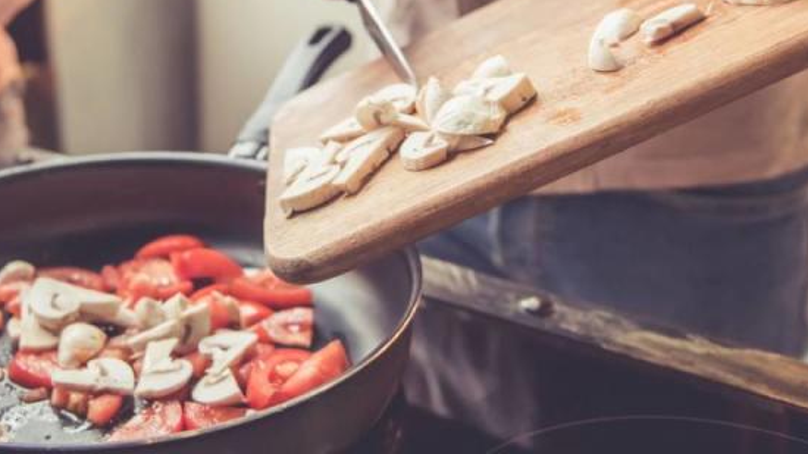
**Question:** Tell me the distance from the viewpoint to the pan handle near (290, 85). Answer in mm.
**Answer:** about 995mm

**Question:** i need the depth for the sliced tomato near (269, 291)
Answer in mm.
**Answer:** about 939mm

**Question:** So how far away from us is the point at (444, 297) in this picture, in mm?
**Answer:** about 940mm

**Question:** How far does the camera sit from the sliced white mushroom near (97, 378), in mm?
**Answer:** about 845mm

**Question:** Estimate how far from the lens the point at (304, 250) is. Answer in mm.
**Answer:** about 798mm

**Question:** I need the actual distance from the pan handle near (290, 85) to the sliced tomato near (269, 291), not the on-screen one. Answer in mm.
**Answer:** about 128mm

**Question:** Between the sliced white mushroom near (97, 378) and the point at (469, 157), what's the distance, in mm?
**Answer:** about 214mm

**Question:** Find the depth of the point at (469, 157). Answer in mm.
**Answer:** about 810mm

